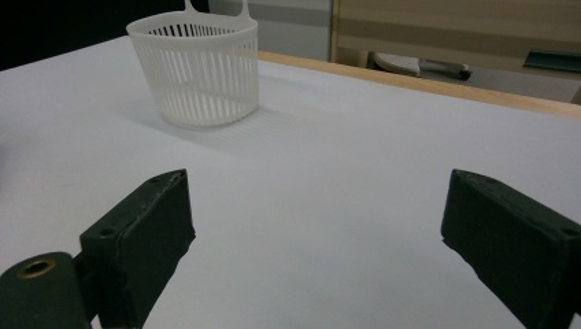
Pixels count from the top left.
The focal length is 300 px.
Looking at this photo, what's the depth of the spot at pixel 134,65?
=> About 48.9 centimeters
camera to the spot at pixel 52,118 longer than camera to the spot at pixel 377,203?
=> Yes
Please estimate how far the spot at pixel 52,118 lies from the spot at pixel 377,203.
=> About 37.8 centimeters
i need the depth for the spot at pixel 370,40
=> About 138.0 centimeters
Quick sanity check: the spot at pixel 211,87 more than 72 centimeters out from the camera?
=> No
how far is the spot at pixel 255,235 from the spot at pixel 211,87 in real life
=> About 16.1 centimeters
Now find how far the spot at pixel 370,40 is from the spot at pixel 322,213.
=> About 135.8 centimeters
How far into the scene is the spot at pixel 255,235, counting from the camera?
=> About 20.6 centimeters
